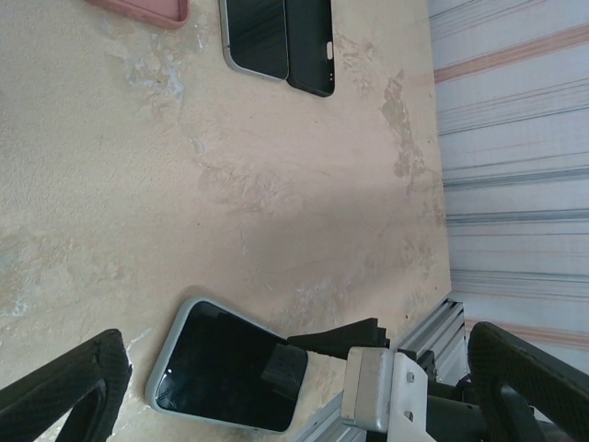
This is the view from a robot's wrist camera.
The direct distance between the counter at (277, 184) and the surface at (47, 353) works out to 8.1 inches.
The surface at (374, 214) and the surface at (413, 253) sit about 5.6 inches from each other.
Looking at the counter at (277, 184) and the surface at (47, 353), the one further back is the counter at (277, 184).
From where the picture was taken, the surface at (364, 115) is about 17.9 inches away.
